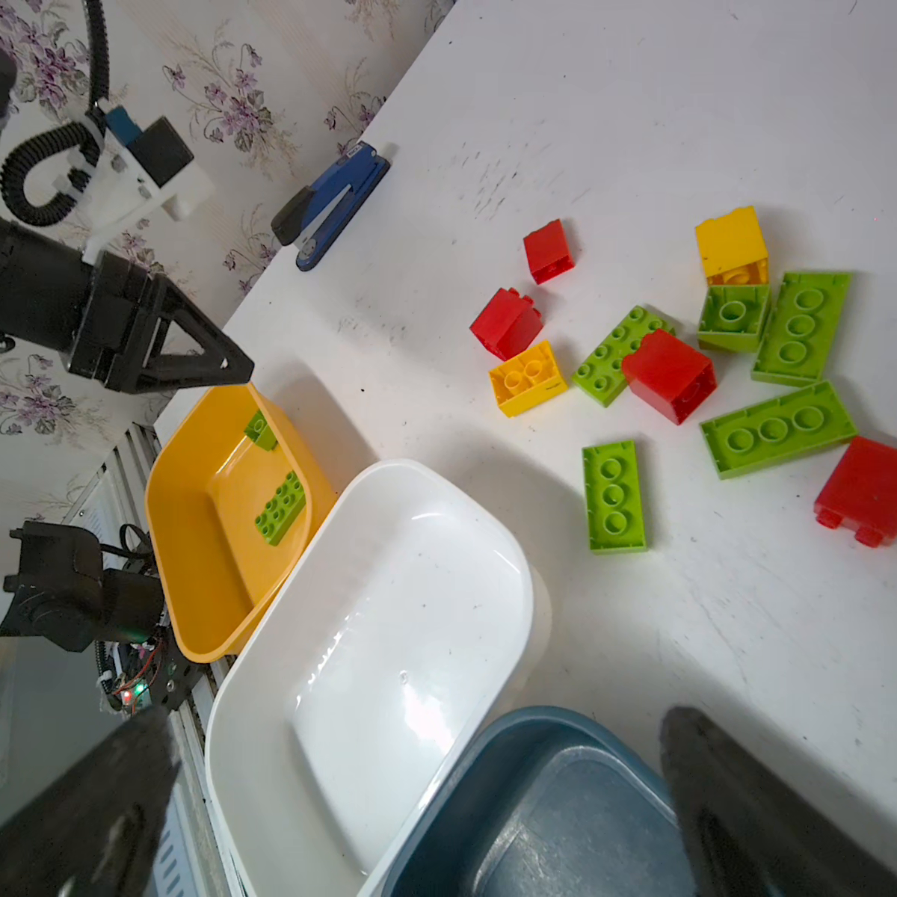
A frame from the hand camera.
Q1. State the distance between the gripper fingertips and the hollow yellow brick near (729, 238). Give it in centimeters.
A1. approximately 32.7 centimetres

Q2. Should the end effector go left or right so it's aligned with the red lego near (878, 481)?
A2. right

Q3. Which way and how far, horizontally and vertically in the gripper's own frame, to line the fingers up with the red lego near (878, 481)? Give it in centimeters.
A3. right 22.2 centimetres, then down 3.3 centimetres

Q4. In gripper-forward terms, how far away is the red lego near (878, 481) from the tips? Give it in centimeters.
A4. approximately 13.9 centimetres

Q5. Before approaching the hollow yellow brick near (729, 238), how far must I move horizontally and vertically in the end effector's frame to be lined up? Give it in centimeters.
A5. right 19.4 centimetres, then up 5.5 centimetres

